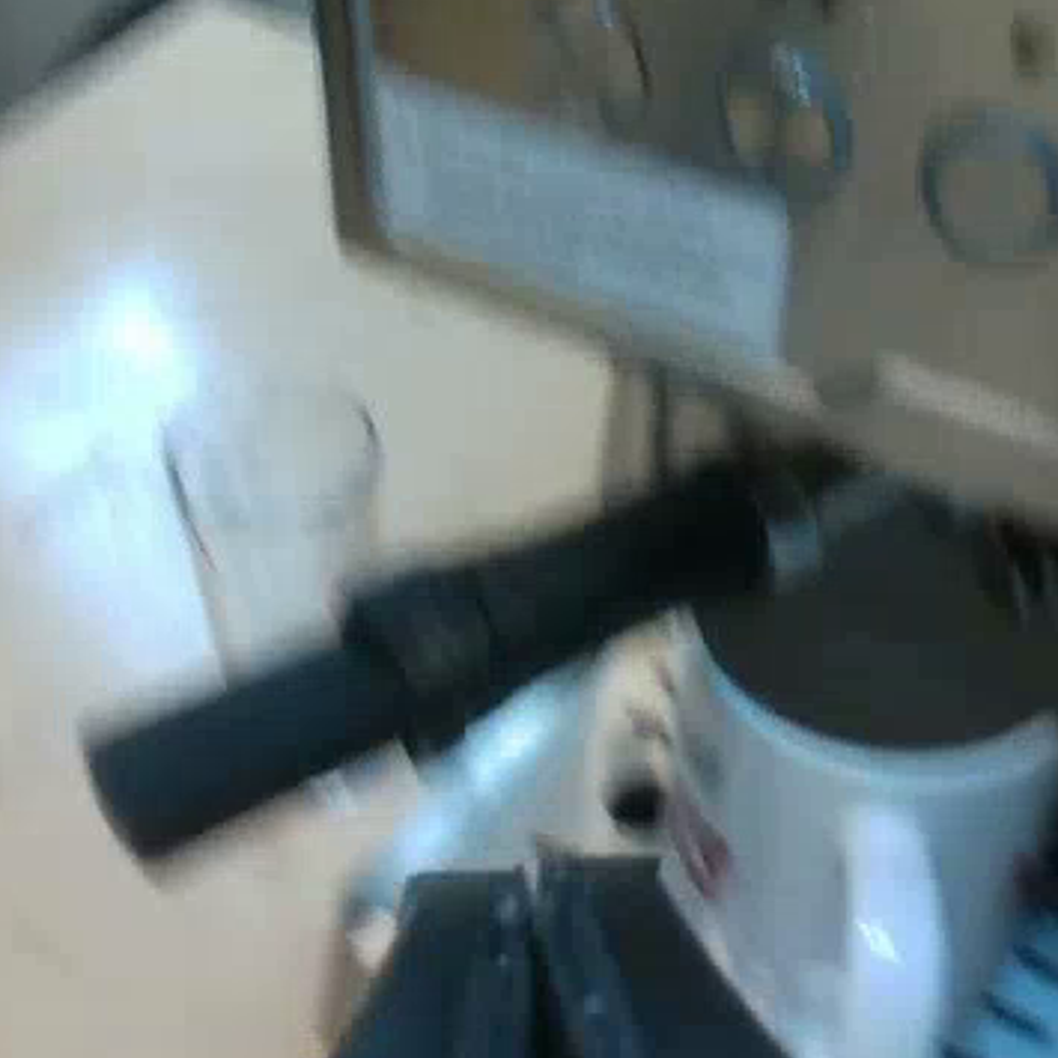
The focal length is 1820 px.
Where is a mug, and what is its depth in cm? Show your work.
Position in the image: (883, 713)
Edge pixels: (677, 744), (1028, 878)
Span in pixels = √((1028 - 677)² + (878 - 744)²) = 376 px
True span ≈ 7.5 cm
Distance = focal length · true span / span in pixels = 1820 · 7.5 / 376 = 36.3 cm
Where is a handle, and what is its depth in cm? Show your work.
Position in the image: (889, 1011)
Edge pixels: (845, 978), (949, 984)
Span in pixels = √((949 - 845)² + (984 - 978)²) = 104 px
True span ≈ 1.8 cm
Distance = focal length · true span / span in pixels = 1820 · 1.8 / 104 = 31.5 cm
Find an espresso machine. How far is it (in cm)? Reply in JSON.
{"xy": [987, 174], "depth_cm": 23.7}
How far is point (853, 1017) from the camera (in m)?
0.324
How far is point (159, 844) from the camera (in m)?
0.274
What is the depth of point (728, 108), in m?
0.250
